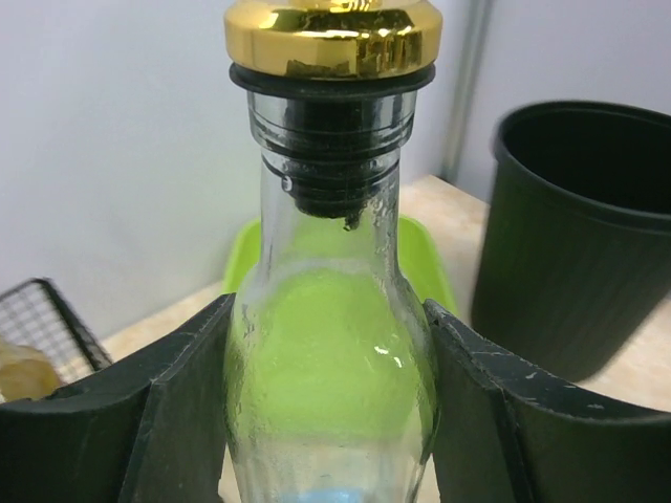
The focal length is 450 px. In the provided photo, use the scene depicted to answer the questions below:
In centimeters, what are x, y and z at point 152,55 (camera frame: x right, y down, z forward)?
(-19.3, -20.7, 47.1)

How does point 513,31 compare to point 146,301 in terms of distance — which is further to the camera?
point 513,31

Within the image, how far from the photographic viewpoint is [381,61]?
0.06 metres

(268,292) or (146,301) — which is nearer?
(268,292)

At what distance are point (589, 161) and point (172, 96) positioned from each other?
19.71 inches

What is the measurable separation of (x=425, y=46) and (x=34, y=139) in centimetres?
48.8

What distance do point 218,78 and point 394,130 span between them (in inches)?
20.28

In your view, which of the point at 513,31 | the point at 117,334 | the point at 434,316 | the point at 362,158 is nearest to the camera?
the point at 362,158

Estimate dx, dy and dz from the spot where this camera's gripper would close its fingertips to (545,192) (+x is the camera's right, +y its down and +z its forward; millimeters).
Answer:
(188, -71, 251)

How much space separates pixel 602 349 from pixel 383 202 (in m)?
0.53

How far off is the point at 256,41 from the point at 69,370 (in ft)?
2.03

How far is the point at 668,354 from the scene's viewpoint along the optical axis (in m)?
0.59

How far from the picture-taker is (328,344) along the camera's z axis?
9.2 centimetres

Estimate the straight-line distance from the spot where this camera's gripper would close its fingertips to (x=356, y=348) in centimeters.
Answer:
5.7

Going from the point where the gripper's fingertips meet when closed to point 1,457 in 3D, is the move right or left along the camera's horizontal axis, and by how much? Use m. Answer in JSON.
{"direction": "left", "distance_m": 0.029}

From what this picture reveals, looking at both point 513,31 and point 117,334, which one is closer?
point 117,334

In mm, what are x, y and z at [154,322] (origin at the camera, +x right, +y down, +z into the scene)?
(-252, 99, 624)

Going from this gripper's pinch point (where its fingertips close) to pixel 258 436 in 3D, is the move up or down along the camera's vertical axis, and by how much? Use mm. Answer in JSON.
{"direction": "down", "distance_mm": 20}

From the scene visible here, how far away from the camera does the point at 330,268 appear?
87mm

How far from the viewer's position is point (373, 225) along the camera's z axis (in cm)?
8.5

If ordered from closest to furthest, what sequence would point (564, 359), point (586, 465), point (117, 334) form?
point (586, 465) < point (564, 359) < point (117, 334)

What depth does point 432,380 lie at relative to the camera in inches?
4.50

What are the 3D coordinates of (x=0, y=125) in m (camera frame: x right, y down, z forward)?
(-0.313, -0.118, 0.412)

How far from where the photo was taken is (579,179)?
569mm

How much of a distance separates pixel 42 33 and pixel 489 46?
2.162ft

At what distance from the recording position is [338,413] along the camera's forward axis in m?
0.09

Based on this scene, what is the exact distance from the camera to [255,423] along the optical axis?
0.10 m
